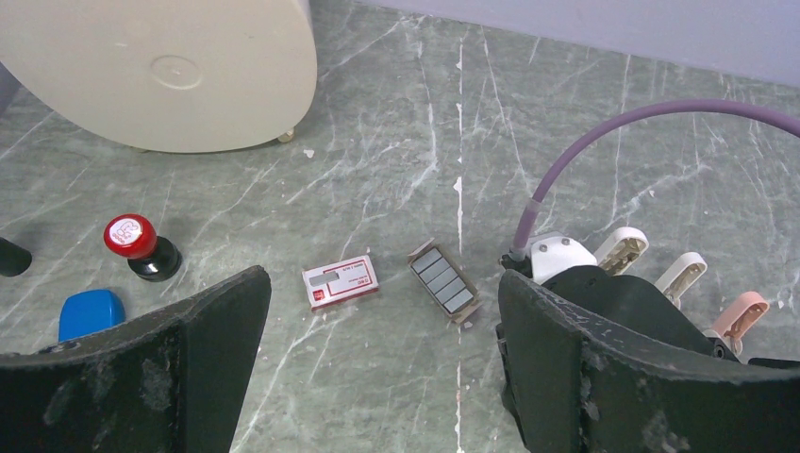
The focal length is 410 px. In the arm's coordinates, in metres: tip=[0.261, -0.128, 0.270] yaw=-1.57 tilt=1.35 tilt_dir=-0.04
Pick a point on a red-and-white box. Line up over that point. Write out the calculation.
Red-and-white box: at (342, 280)
Going straight down, the gripper lands at: (340, 370)
Gap right in the picture ≈ -0.005 m
Gap up in the picture ≈ 0.082 m
Picture right, in the arm's axes = (cos(yaw), sin(yaw)) = (cos(-1.57), sin(-1.57)) = (0.001, -1.000)
Picture up, in the arm's axes = (-sin(yaw), cos(yaw)) = (1.000, 0.001)
Move = gap right × picture right + gap up × picture up = -0.005 × (0.001, -1.000) + 0.082 × (1.000, 0.001) = (0.082, 0.005) m
Target = tip + move = (0.261, -0.128) + (0.082, 0.005) = (0.343, -0.123) m
Length of the move = √(0.082² + 0.005²) = 0.082 m
Already lined up (within 0.02 m)? 0.082 ≥ 0.02, so no
